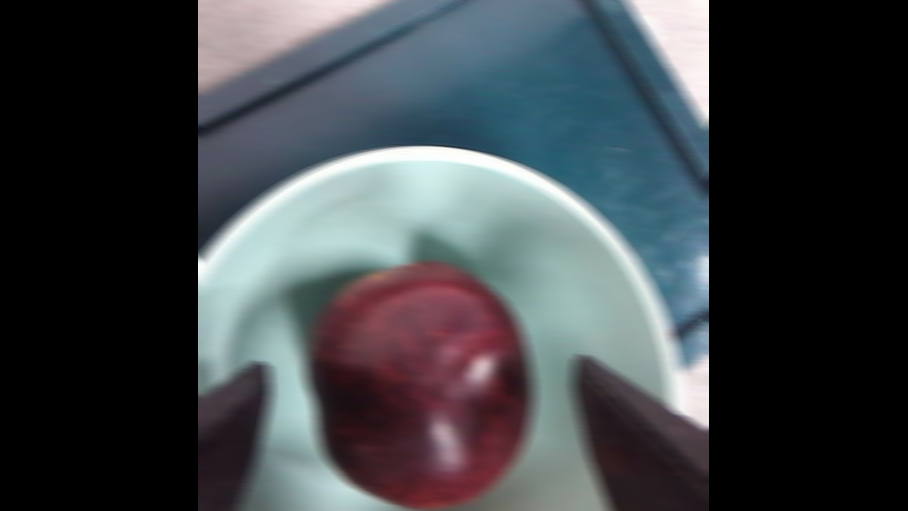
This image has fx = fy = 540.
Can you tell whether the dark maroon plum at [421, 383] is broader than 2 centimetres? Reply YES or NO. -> YES
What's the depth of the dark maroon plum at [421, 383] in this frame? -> I'd say 11.5 centimetres.
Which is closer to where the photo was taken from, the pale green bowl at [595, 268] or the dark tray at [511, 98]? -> The pale green bowl is nearer the lens.
